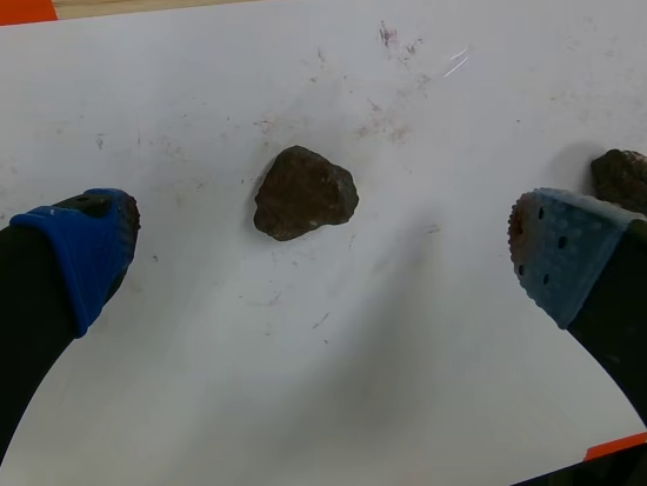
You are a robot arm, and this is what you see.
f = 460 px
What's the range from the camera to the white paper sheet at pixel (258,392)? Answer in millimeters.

159

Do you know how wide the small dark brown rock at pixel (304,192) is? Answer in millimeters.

26

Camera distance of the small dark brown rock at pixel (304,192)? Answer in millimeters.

122

